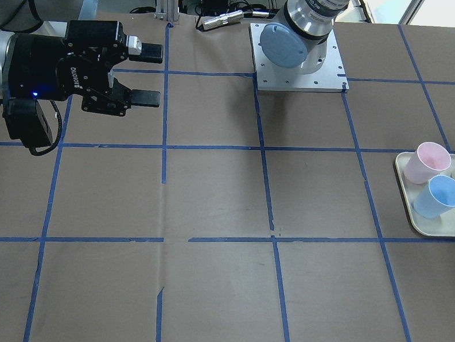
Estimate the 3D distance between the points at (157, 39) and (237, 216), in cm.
59.0
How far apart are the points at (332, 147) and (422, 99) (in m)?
0.327
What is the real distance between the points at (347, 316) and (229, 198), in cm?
34.0
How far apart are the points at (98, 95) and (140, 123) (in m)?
0.495
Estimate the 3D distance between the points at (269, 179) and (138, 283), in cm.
38.0
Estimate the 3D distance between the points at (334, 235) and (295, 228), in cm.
8.5
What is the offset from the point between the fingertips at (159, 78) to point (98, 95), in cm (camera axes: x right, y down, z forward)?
-7.8, 2.0, 0.8
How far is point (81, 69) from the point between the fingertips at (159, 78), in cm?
9.4
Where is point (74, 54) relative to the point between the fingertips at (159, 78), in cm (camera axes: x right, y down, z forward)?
-9.2, -1.4, -5.0
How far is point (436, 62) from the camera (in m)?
1.159
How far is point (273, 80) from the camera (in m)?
1.082
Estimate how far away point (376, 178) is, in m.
0.949
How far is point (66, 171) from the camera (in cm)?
92.2
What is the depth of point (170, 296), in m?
0.794
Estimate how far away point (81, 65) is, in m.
0.460
